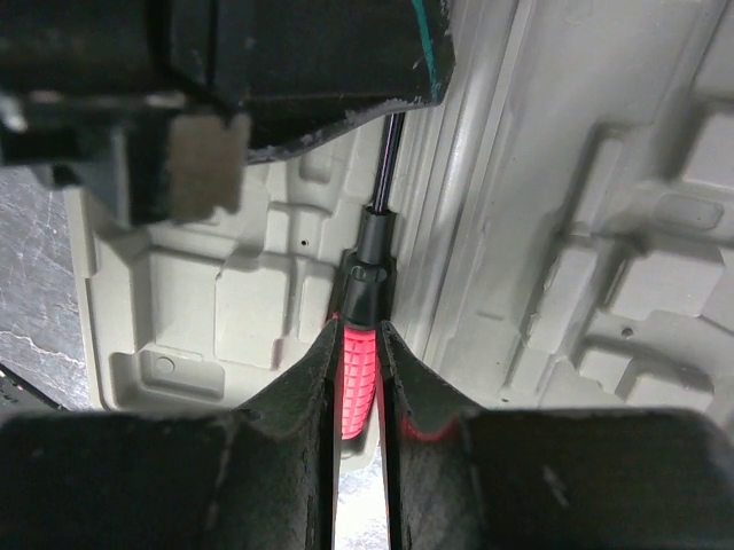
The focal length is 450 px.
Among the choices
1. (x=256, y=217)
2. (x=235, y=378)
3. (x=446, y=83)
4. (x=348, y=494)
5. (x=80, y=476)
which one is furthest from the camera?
(x=348, y=494)

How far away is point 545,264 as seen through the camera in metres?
0.155

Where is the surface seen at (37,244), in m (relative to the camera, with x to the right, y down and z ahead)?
(-0.145, -0.014, 0.197)

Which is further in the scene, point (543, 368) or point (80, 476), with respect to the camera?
point (543, 368)

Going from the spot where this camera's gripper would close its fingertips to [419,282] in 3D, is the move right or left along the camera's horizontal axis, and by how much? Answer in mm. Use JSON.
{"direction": "right", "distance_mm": 22}

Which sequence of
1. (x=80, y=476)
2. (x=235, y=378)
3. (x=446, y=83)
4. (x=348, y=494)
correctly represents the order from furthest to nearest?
(x=348, y=494) → (x=235, y=378) → (x=446, y=83) → (x=80, y=476)

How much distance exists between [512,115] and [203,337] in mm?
146

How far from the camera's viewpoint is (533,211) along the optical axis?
15.2cm

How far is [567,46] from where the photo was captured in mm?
135

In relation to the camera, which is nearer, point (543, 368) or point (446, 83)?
point (446, 83)

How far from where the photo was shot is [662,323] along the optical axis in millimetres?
152

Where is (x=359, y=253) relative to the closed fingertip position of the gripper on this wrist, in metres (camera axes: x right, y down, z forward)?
(0.000, -0.025, 0.006)

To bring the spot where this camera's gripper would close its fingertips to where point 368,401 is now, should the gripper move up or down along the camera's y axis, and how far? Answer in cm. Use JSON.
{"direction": "down", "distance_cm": 3.1}

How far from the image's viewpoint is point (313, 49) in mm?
78

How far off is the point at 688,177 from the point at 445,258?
0.253 feet

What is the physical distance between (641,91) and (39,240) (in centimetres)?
23.9

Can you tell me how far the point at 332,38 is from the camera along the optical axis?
0.080 m

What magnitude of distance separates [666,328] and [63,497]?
17.4 cm

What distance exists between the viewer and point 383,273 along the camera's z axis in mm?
154

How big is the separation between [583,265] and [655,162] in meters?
0.038

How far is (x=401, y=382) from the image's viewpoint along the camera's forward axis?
9.3 centimetres

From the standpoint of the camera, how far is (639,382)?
0.492 feet

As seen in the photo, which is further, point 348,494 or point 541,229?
point 348,494

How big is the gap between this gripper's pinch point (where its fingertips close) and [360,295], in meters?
0.013

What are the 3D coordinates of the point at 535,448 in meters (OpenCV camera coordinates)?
(0.012, 0.013, 0.033)

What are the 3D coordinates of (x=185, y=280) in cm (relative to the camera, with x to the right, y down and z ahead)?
(-7.2, 0.1, 17.8)

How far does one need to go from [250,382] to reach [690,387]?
0.538 feet
